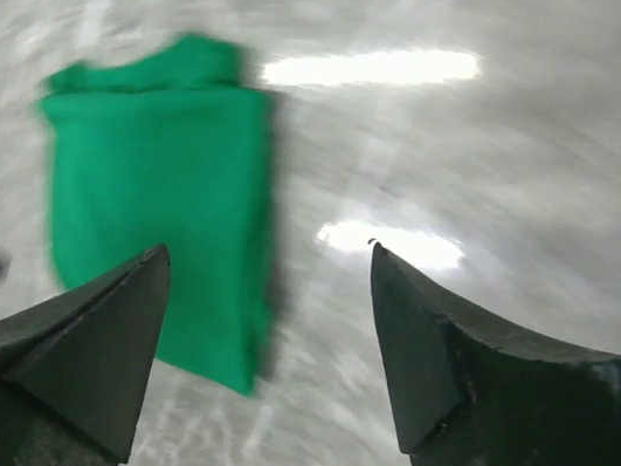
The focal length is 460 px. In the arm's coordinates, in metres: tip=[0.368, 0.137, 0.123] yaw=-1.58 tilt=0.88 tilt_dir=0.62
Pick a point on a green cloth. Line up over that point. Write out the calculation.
Green cloth: at (161, 137)
Where the gripper would land: (401, 200)
Offset right in the image ≈ -0.155 m
Offset up in the image ≈ 0.028 m
Image right, in the arm's axes = (cos(yaw), sin(yaw)) = (cos(-1.58), sin(-1.58)) = (-0.009, -1.000)
Image up, in the arm's axes = (-sin(yaw), cos(yaw)) = (1.000, -0.009)
Move = offset right × image right + offset up × image up = -0.155 × (-0.009, -1.000) + 0.028 × (1.000, -0.009) = (0.029, 0.155) m
New position = tip + move = (0.368, 0.137) + (0.029, 0.155) = (0.397, 0.292) m
Length of the move = √(0.029² + 0.155²) = 0.158 m
Already lined up (within 0.02 m)? 0.158 ≥ 0.02, so no
